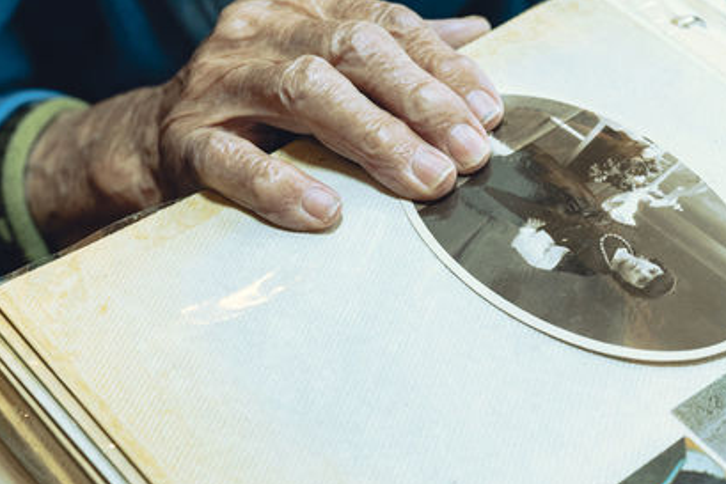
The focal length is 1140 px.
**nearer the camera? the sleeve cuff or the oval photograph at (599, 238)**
the oval photograph

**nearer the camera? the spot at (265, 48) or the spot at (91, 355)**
the spot at (91, 355)

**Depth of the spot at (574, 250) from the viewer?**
around 335 mm

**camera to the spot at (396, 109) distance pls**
around 367 mm

